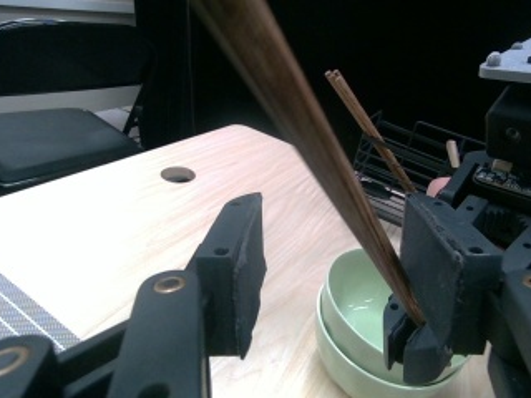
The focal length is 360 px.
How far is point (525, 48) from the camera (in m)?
0.164
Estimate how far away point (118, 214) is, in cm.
42.5
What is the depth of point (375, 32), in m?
1.016
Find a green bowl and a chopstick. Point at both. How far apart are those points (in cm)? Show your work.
Green bowl: pixel (355, 292), depth ≈ 32.6 cm
Chopstick: pixel (334, 77), depth ≈ 39.6 cm
Gap across the image ≈ 22.0 cm
Depth gap = 39.6 - 32.6 = 7.0 cm
Straight-line distance = √(gap across the image² + depth gap²) = √(22.0² + 7.0²) = 23.1 cm
